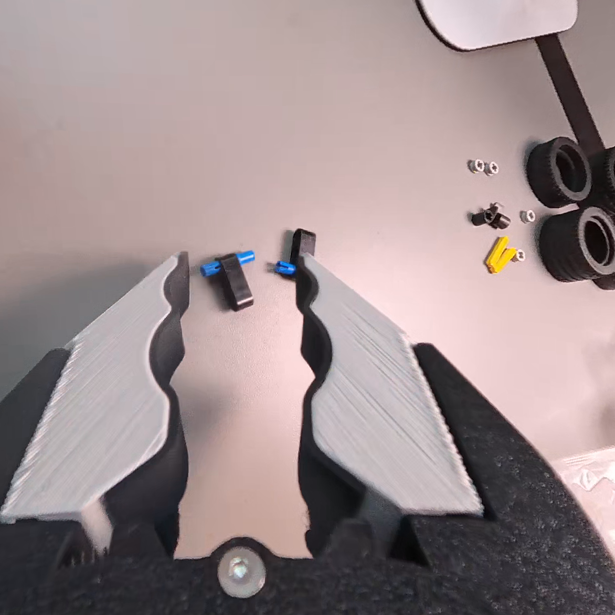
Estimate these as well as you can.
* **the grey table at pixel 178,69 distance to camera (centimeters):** 17.0
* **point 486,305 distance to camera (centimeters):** 25.4
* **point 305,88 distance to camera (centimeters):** 20.5
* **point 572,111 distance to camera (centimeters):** 32.8
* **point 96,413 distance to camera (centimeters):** 7.2
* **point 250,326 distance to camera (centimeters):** 17.5
